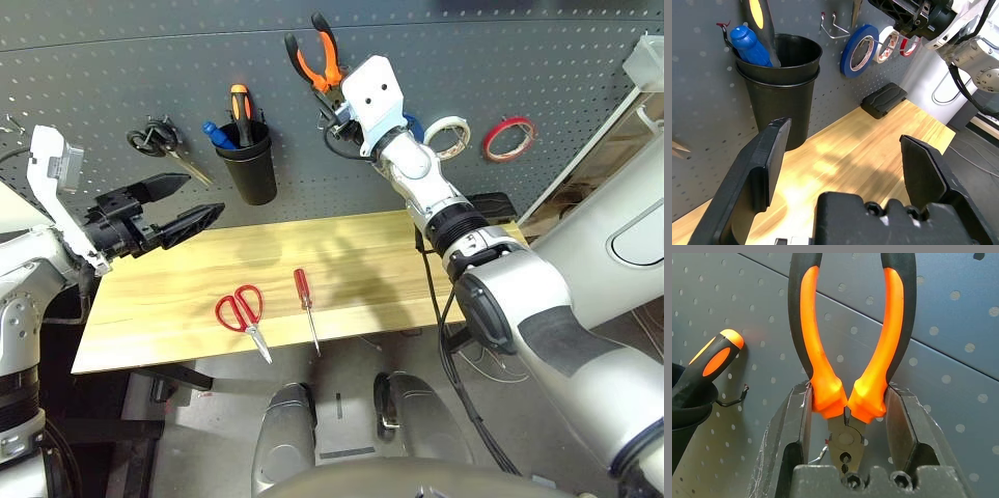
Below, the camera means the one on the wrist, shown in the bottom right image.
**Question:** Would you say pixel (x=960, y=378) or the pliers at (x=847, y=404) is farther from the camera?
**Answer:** Of pixel (x=960, y=378) and the pliers at (x=847, y=404), the more remote from the camera is pixel (x=960, y=378).

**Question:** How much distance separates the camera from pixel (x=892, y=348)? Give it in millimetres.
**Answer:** In this image, the depth of pixel (x=892, y=348) is roughly 102 millimetres.

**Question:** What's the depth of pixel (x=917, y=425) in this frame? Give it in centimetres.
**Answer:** Pixel (x=917, y=425) has a depth from the camera of 8.5 centimetres.

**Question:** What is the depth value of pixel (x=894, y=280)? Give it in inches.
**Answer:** Seen from the camera, pixel (x=894, y=280) lies at a depth of 3.6 inches.

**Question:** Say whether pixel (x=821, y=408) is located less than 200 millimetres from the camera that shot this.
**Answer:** Yep

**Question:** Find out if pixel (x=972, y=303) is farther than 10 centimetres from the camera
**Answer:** Yep

